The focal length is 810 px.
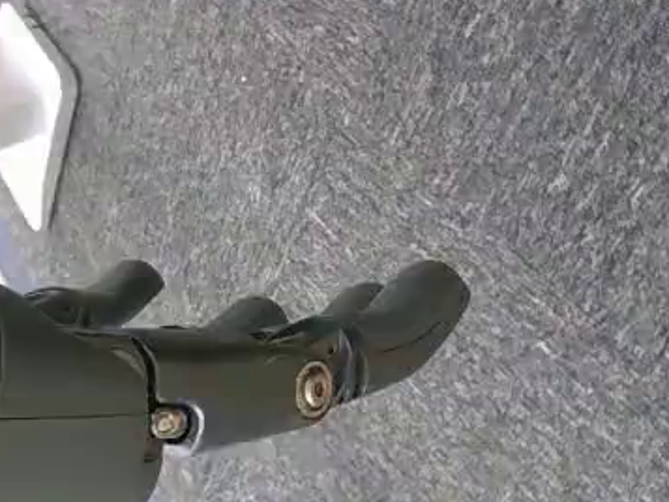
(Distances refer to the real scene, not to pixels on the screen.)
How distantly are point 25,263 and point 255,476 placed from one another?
0.744m

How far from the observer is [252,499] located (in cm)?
108.7

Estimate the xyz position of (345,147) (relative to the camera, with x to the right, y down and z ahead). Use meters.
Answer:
(0.009, -0.110, 0.862)

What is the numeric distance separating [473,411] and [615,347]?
0.540ft

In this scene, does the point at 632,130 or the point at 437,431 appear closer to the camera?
the point at 632,130

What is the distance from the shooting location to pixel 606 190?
662 mm

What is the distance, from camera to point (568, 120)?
2.215 ft

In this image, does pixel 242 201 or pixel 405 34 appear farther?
pixel 242 201

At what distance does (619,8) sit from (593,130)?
0.093m

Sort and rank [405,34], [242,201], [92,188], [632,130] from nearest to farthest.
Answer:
[632,130] → [405,34] → [242,201] → [92,188]

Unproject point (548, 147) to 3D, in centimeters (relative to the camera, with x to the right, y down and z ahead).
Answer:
(17.3, -8.6, 69.2)

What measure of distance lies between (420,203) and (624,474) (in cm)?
29.3

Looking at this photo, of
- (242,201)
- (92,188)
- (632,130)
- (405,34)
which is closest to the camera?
(632,130)

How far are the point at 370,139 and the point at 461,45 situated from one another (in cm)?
14.5

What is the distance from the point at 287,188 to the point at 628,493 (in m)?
0.467

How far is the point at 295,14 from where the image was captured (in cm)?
88.9

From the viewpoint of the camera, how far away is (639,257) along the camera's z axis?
65.1 cm

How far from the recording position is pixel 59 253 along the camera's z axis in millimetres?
1421

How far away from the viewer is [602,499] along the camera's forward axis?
2.328 ft

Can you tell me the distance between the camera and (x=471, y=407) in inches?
31.20

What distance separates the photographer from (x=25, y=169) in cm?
141.5

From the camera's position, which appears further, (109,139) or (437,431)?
(109,139)

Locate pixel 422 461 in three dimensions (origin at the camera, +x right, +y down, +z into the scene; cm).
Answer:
(8.6, 21.4, 84.9)
